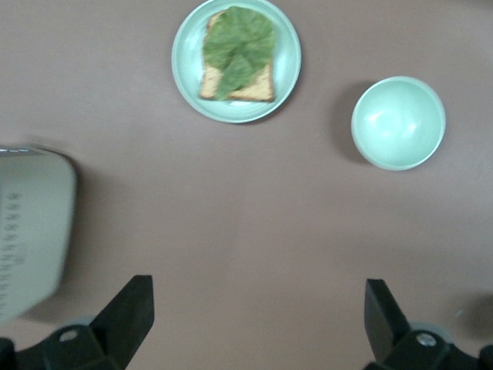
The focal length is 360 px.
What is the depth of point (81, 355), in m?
0.095
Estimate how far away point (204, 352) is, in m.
0.605
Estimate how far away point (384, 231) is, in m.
0.591
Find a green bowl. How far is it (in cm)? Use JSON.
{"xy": [397, 118], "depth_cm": 57.1}
